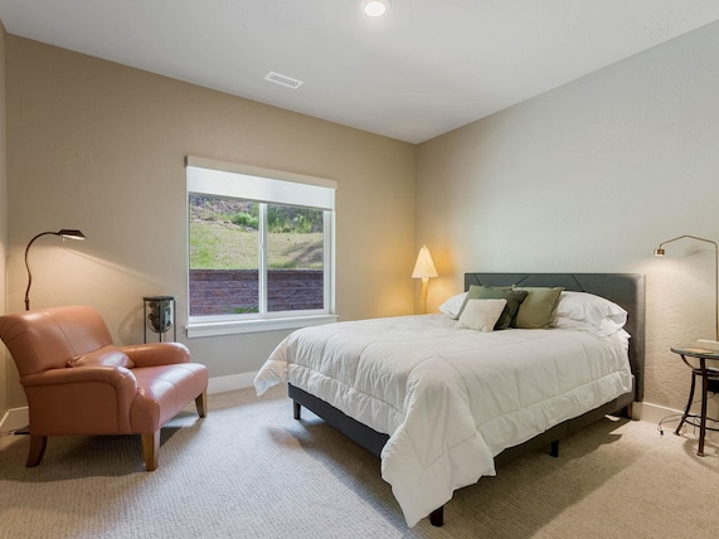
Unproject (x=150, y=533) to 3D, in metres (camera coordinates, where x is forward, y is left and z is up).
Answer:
(1.61, 0.92, -1.16)

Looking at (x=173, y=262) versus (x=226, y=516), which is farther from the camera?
(x=173, y=262)

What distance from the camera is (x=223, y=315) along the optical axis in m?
3.64

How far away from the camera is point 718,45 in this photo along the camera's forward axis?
2487mm

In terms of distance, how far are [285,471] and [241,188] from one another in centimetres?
259

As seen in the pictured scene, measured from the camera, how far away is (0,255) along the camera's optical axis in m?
2.50

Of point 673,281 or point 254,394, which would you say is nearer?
point 673,281

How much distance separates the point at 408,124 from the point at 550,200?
179 centimetres

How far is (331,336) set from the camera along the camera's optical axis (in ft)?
8.05

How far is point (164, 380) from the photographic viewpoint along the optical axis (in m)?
2.33

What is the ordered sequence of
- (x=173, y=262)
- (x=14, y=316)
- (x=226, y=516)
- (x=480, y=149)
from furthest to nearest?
1. (x=480, y=149)
2. (x=173, y=262)
3. (x=14, y=316)
4. (x=226, y=516)

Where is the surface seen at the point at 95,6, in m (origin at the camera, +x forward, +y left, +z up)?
(2.38, 1.72, 1.71)

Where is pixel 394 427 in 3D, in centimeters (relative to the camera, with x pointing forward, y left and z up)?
(177, -17, -76)

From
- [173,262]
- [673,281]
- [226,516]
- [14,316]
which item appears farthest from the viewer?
[173,262]

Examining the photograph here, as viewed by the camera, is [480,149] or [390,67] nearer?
[390,67]

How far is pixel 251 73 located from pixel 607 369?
11.8 feet

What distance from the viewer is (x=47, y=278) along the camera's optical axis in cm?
277

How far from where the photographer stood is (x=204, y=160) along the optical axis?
132 inches

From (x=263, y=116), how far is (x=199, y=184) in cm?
96

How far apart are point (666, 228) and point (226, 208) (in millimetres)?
3733

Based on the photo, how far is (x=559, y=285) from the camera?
129 inches

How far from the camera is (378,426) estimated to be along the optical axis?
1866 mm

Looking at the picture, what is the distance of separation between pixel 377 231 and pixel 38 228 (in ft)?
10.4
